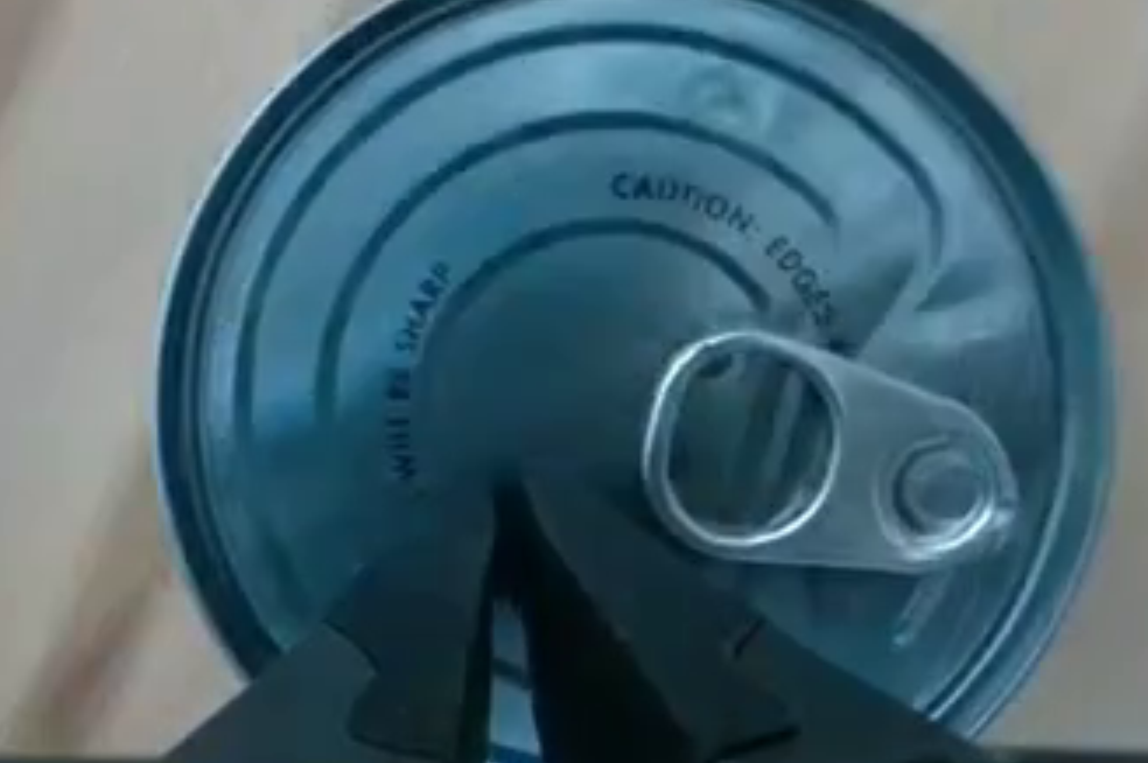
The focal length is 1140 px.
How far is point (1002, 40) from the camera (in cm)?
11.7
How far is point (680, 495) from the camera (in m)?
0.108
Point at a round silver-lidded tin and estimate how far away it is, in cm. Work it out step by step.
Position in the image: (624, 152)
Edge pixels: (173, 281), (1108, 359)
Size in the image = sqrt((1108 - 173)^2 + (359 - 281)^2) = 938 px
Real size: about 9.1 cm
Depth = focal length * real size / size in the image = 1140 * 9.1 / 938 = 11.1 cm
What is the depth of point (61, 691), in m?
0.139
